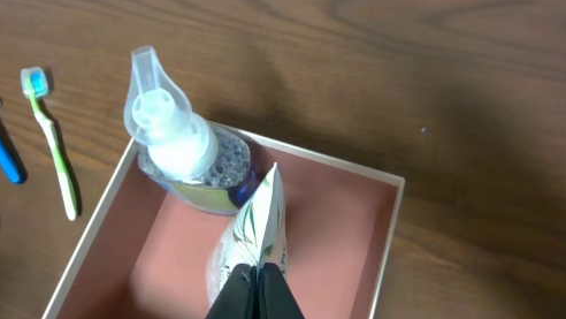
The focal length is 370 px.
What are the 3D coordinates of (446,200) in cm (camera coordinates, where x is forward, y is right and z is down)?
(33.2, 14.0, 3.5)

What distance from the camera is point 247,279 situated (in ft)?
0.287

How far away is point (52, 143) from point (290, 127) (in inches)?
9.57

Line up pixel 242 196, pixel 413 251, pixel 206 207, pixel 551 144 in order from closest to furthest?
pixel 242 196
pixel 206 207
pixel 413 251
pixel 551 144

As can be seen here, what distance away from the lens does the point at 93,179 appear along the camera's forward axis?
35.7 centimetres

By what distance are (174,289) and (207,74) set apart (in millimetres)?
218

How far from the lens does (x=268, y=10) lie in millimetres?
417

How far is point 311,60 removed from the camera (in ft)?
1.282

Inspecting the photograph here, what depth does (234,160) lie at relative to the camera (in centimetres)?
24.8

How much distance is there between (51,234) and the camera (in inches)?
13.32

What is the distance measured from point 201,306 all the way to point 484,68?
0.344 metres

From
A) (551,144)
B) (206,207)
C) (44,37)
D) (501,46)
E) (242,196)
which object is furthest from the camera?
(44,37)

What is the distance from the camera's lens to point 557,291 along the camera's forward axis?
30.2 cm

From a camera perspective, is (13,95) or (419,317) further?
(13,95)

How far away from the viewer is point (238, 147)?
9.91 inches

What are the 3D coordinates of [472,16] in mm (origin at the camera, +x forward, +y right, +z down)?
(398, 194, -147)

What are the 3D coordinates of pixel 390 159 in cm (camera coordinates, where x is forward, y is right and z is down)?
(34.8, 9.7, 0.0)

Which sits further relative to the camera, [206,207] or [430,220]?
[430,220]

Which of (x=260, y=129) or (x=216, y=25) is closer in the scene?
(x=260, y=129)

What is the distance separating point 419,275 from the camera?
0.311 m

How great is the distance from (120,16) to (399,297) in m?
0.420

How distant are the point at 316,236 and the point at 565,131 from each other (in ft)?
0.786

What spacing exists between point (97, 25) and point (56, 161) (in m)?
0.177
